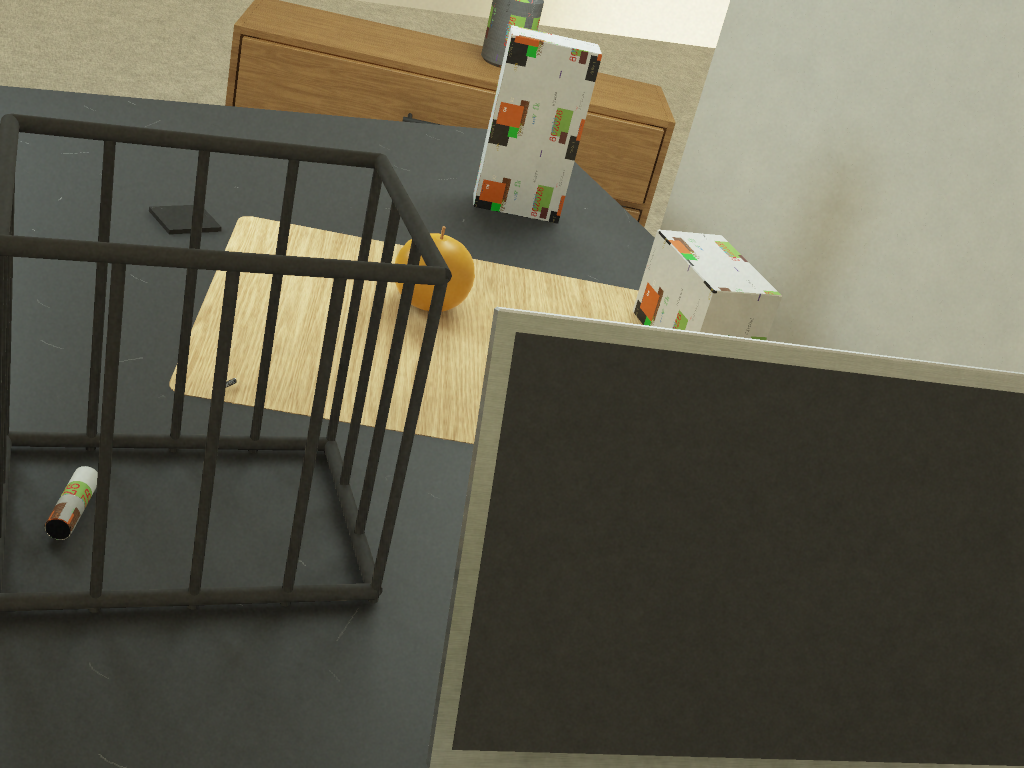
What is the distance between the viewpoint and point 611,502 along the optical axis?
54.1 centimetres

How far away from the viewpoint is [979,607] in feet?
1.962

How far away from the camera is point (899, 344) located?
1199 mm

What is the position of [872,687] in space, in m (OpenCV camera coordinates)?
(0.177, 0.149, 0.592)

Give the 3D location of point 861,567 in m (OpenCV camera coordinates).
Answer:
(0.168, 0.088, 0.578)

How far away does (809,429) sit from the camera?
55.7 cm

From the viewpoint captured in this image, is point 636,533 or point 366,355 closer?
point 636,533

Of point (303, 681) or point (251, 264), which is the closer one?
point (251, 264)

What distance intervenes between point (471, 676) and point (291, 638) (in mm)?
119

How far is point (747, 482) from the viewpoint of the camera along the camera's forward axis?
554mm

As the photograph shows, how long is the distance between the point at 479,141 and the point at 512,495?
0.893m

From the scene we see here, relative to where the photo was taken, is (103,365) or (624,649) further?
(103,365)

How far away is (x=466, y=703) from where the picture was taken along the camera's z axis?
54.3cm

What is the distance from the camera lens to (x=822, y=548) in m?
0.571

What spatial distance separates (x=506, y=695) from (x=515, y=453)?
11.3 centimetres

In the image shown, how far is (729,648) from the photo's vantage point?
569 mm

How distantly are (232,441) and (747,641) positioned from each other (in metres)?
0.339
